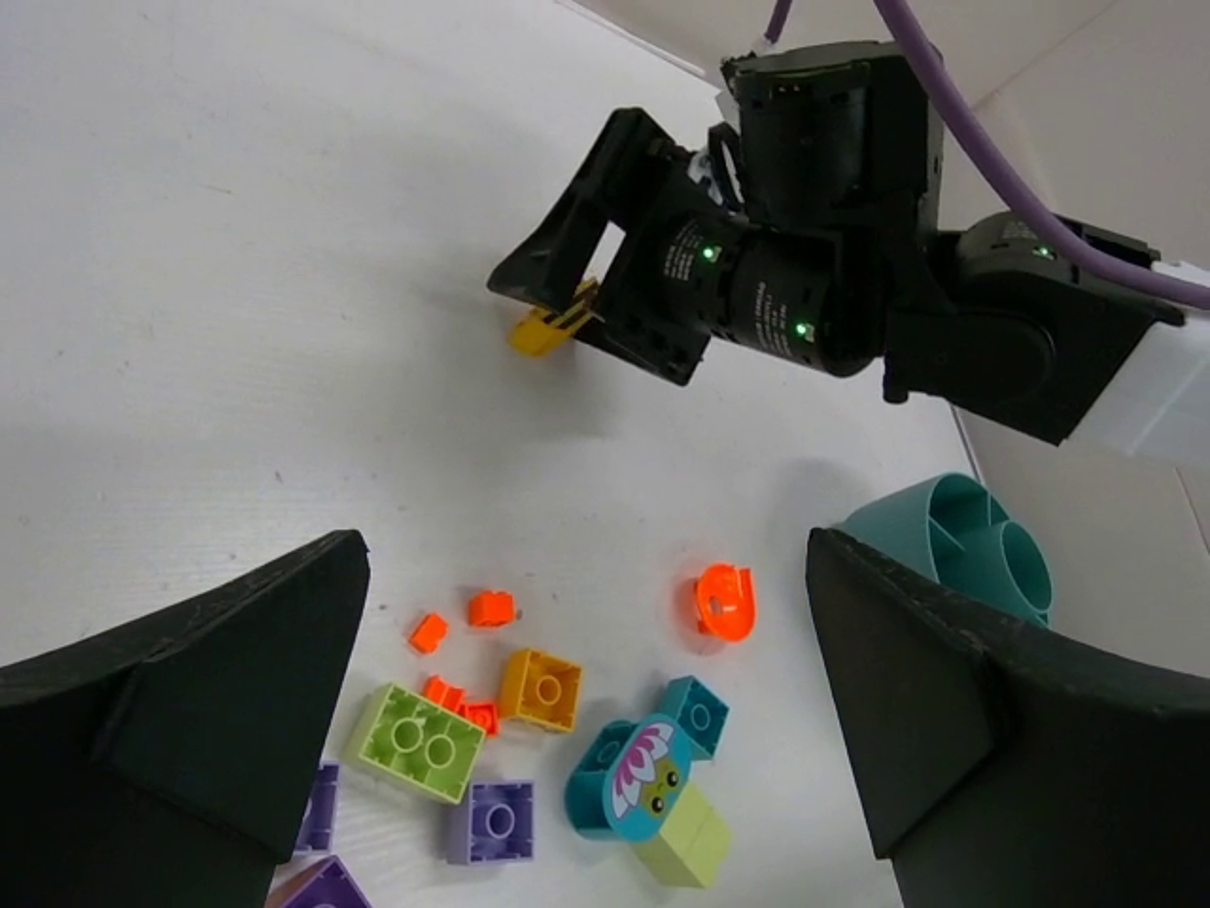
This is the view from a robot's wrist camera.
the lime green brick at (409, 742) estimated length ... 5.1 cm.
3D dist the orange stud at (725, 594) to the lime green brick at (409, 742) ... 21.1 cm.
object width the lime green brick at (409, 742) ... 3.4 cm.
the orange stud at (725, 594) or the lime green brick at (409, 742) in front ... The lime green brick.
